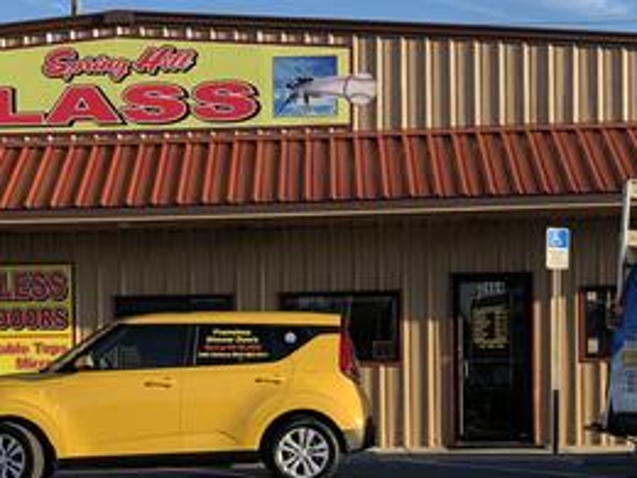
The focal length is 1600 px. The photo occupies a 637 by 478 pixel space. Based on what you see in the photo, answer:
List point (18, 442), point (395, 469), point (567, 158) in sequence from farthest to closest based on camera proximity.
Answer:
point (567, 158) → point (395, 469) → point (18, 442)

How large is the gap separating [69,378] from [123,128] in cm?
690

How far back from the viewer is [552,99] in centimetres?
1927

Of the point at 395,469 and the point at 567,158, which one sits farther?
the point at 567,158

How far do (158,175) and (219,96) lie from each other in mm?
1674

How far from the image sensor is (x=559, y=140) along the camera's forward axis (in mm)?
18793

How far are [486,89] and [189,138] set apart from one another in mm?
3593

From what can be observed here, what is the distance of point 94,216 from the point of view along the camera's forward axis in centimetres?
1744

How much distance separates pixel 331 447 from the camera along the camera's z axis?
13271 mm

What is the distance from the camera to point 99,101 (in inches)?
768

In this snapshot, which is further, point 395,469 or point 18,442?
point 395,469

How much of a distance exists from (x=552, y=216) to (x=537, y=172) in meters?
0.69

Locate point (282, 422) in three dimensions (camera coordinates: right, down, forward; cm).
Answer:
(-30, 152, 1326)

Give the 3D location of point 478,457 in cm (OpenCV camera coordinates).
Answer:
(169, 232, 1721)

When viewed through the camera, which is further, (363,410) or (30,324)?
(30,324)

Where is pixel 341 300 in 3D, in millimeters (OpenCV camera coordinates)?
(265, 717, 18794)

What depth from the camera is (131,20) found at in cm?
1960

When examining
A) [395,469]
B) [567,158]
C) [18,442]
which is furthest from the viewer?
[567,158]

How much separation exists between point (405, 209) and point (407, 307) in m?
1.76

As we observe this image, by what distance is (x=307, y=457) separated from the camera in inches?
523

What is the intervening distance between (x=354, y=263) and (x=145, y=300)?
251 centimetres

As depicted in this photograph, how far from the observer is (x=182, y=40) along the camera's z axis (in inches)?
773

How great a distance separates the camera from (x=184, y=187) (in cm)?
1790
